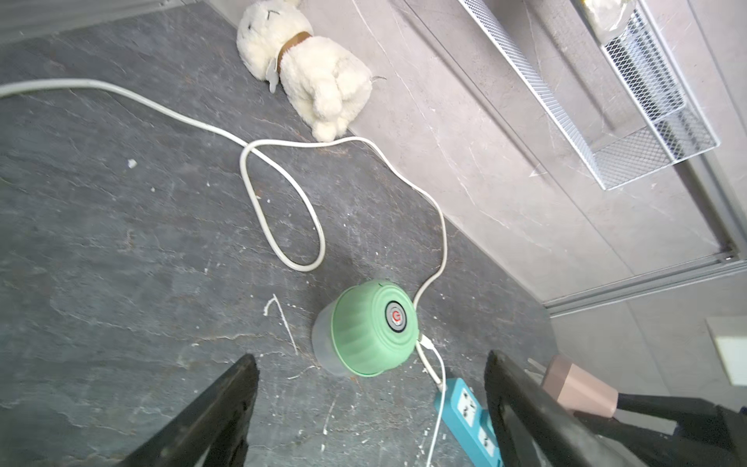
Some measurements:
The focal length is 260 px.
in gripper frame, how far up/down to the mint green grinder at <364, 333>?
down by 11.1 cm

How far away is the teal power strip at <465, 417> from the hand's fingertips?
~37.2 cm

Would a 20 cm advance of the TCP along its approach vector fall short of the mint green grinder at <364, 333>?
no

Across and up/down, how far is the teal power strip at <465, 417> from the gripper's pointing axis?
right by 13.2 cm, down by 31.2 cm

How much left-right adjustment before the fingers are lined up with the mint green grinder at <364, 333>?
left by 0.8 cm

